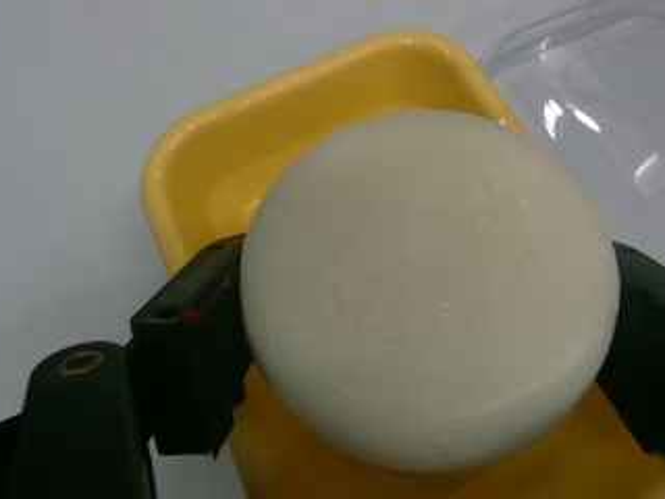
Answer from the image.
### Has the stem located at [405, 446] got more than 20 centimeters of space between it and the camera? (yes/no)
stem not visible

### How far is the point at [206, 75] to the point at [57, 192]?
around 6.6 centimeters

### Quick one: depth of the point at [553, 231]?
around 6.8 centimeters

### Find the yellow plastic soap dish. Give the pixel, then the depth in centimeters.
[246, 134], 12.6 centimeters

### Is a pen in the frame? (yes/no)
no

